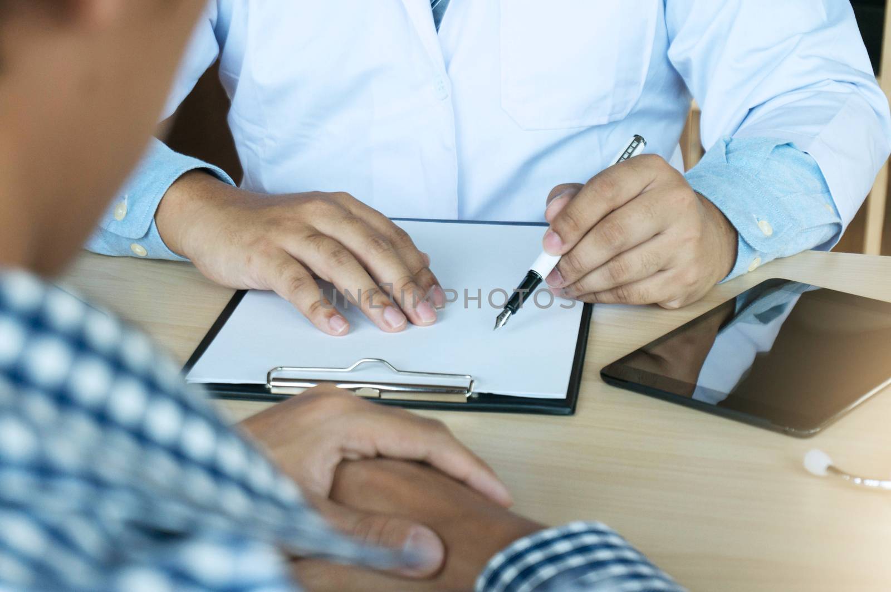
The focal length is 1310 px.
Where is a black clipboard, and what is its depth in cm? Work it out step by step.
Location: (407, 400)
Opposite edges: (186, 365), (578, 375)
Apparent size = sqrt((578 - 186)^2 + (375 - 365)^2) = 392 px
Real size ≈ 21.6 cm
Depth = focal length * real size / apparent size = 1310 * 21.6 / 392 = 72.2 cm
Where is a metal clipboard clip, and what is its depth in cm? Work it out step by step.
Location: (372, 388)
Opposite edges: (267, 377), (471, 388)
Apparent size = sqrt((471 - 267)^2 + (388 - 377)^2) = 204 px
Real size ≈ 11.4 cm
Depth = focal length * real size / apparent size = 1310 * 11.4 / 204 = 73.2 cm
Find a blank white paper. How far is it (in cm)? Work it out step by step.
Location: (422, 347)
Opposite edges: (200, 357), (580, 307)
Apparent size = sqrt((580 - 200)^2 + (357 - 307)^2) = 383 px
Real size ≈ 23.0 cm
Depth = focal length * real size / apparent size = 1310 * 23.0 / 383 = 78.7 cm
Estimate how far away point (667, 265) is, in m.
0.82
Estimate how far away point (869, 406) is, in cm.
70.8
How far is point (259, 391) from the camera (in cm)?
73.4
